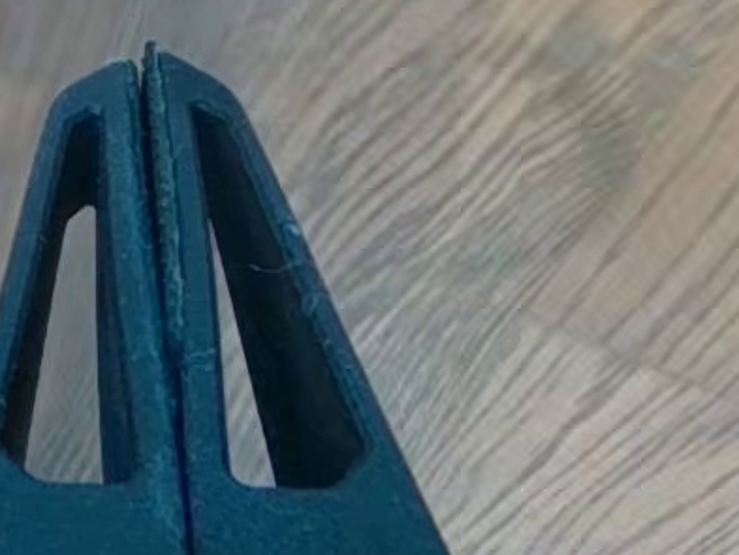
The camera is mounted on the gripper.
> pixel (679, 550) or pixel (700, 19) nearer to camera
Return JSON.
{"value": "pixel (700, 19)"}
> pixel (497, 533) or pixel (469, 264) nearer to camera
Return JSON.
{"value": "pixel (469, 264)"}
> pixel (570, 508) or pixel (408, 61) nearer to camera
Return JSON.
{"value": "pixel (408, 61)"}
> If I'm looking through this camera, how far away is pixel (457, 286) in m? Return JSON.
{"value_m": 0.315}
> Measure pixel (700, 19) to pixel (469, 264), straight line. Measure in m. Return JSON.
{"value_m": 0.078}
